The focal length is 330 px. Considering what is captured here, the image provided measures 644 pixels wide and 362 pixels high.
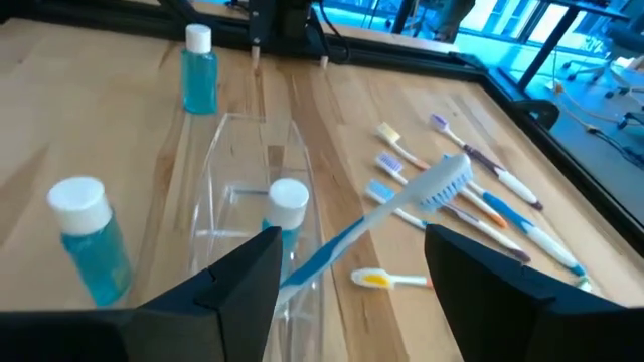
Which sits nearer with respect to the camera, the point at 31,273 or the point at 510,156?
the point at 31,273

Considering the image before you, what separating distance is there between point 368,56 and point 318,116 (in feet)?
0.652

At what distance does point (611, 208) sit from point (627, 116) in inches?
137.87

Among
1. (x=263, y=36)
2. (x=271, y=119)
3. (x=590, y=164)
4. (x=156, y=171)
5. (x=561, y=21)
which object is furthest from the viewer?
(x=561, y=21)

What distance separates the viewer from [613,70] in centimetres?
342.8

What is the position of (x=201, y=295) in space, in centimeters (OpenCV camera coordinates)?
(-2.4, 2.2, 6.2)

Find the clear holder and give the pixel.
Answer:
[252, 210]

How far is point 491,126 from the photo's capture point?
50.1cm

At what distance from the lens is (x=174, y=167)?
30.0cm

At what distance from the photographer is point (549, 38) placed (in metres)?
2.758

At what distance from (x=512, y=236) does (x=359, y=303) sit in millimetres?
192

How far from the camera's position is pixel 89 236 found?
0.538ft

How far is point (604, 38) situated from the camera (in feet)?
10.285

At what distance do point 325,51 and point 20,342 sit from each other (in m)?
0.520

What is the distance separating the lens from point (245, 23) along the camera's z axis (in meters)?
0.517

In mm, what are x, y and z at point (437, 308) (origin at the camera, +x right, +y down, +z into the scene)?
(86, 101, 258)

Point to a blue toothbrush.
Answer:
(379,210)

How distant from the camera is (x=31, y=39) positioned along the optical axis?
0.387 m

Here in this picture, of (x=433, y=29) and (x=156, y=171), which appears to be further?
(x=433, y=29)
